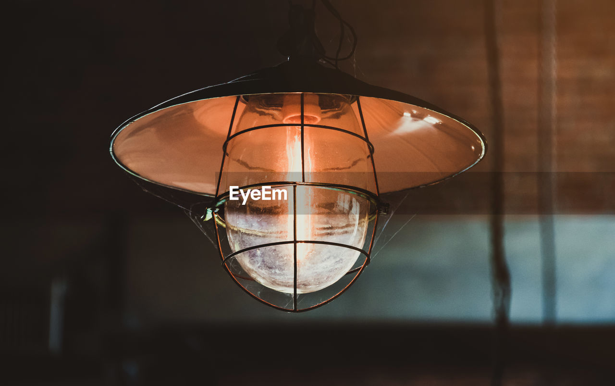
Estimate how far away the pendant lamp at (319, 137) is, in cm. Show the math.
Endpoints: (243, 291), (431, 103)
True size ~ 22.4 cm
Apparent size = sqrt((431 - 243)**2 + (291 - 103)**2) = 266 px
Focal length ~ 1270 px
Distance from the camera = focal length * true size / apparent size = 1270 * 22.4 / 266 = 106.9 cm
